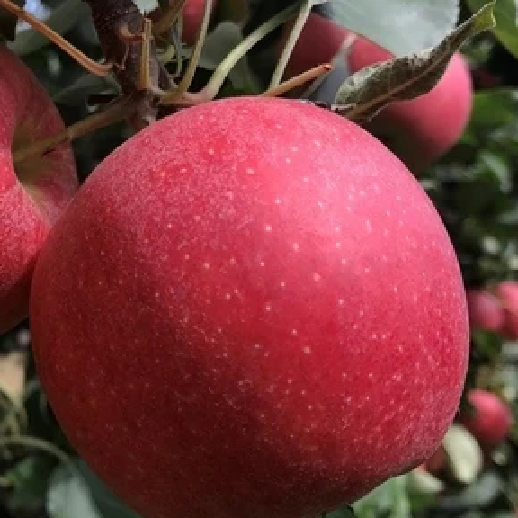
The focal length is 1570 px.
<question>whats closer to the camera the dried leaf at <405, 72> or the point at <436, 133></question>
<answer>Should be the dried leaf at <405, 72>.</answer>
<question>Could you estimate how far the ripe red fruit at <250, 317> is from the camera?</question>
<answer>Somewhere near 26.6 cm.</answer>
<question>Checking: how far is the brown branch from my camera right now?</question>
<answer>The camera is 30.1 cm from the brown branch.</answer>
<question>Estimate the camera's range to the point at <178, 495>.</question>
<answer>Looks like 28.0 cm.</answer>
<question>In this picture, how far from the camera is the point at <272, 169>?</question>
<answer>27.2 cm or so.</answer>
<question>Estimate the distance from the camera to the point at <369, 213>.</question>
<answer>Maybe 27.6 cm.</answer>
